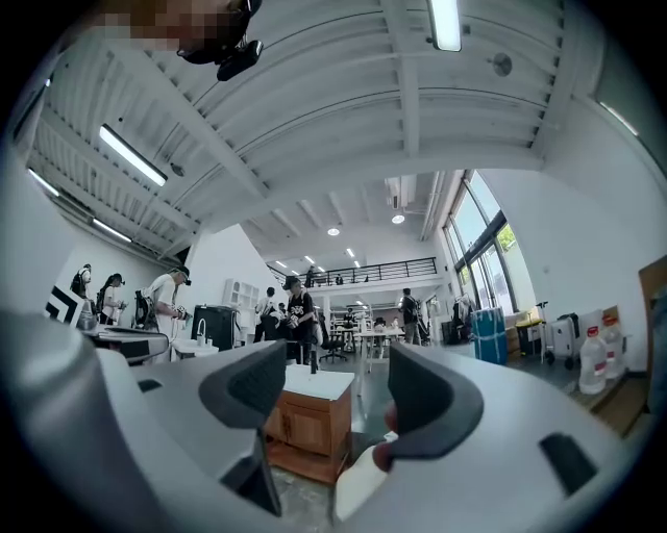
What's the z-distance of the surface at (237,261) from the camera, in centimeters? 393.4 centimeters
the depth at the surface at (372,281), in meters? 6.355 meters
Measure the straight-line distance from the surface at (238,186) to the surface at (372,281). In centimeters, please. 562.2 centimeters
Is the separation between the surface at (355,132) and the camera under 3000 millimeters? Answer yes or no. Yes
